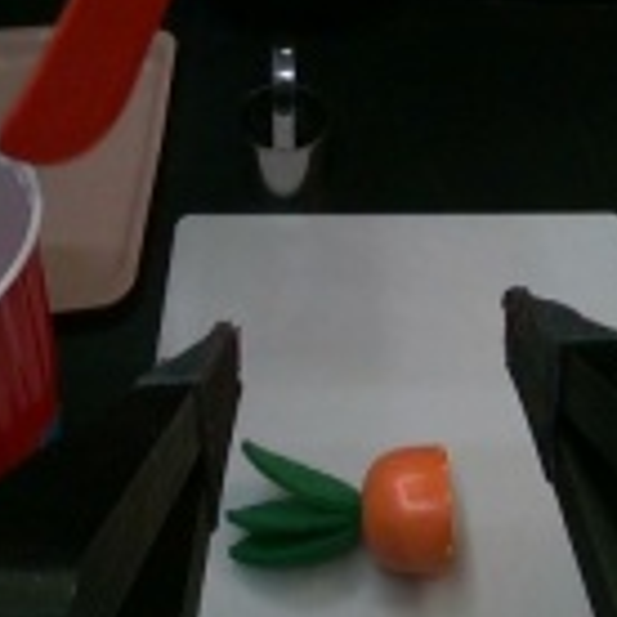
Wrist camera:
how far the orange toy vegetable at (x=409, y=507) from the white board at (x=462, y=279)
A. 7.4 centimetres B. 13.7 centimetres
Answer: B
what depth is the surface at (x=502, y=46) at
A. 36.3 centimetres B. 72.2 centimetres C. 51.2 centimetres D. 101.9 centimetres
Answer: C
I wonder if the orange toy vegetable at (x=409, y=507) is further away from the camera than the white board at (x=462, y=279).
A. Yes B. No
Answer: B
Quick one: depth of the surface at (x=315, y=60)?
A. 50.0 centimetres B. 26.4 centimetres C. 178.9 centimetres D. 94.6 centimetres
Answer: A
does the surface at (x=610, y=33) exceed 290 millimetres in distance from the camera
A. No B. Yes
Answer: B
